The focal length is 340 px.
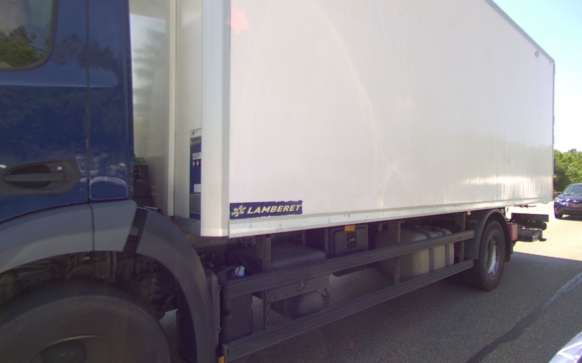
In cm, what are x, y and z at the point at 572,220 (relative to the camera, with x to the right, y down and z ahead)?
(1203, 162, 1453)

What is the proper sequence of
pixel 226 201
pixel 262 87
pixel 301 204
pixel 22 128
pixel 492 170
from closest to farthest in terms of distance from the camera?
pixel 22 128 < pixel 226 201 < pixel 262 87 < pixel 301 204 < pixel 492 170

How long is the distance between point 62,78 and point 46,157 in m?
0.36

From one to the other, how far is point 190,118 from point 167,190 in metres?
0.60

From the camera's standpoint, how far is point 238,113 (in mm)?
2067

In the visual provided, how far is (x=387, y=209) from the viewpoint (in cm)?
302

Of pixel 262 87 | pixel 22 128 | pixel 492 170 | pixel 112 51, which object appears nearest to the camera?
pixel 22 128

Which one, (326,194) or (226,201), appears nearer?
(226,201)

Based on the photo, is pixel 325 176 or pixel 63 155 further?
pixel 325 176

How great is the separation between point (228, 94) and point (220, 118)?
149 millimetres

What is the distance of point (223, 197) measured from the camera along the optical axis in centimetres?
208

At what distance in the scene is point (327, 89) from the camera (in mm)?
2561

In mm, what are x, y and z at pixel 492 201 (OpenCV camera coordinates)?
(2765, 262, 4685)

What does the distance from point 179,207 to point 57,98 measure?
1080mm

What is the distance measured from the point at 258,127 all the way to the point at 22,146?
3.88ft

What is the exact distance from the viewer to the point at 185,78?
2.44 metres

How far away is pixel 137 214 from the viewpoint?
247 cm

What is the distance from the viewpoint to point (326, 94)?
8.49ft

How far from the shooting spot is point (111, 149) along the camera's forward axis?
1.73 metres

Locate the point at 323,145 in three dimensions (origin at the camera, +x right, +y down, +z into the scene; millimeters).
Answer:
(244, -255, 2566)

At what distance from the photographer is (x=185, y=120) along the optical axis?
244cm

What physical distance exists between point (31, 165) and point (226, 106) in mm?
1004

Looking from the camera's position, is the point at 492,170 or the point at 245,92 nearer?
the point at 245,92
